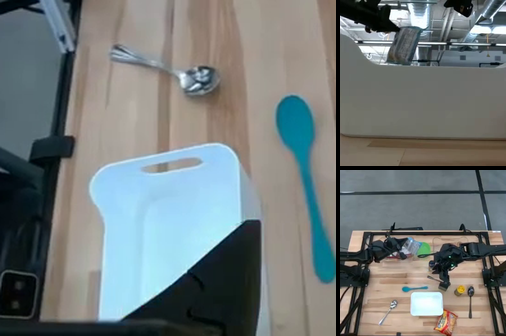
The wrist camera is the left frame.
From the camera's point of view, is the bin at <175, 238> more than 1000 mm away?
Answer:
no
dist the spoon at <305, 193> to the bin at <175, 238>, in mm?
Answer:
135 mm
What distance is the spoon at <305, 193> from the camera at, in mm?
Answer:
368 mm
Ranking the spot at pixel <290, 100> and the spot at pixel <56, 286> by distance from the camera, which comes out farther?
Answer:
the spot at pixel <56, 286>
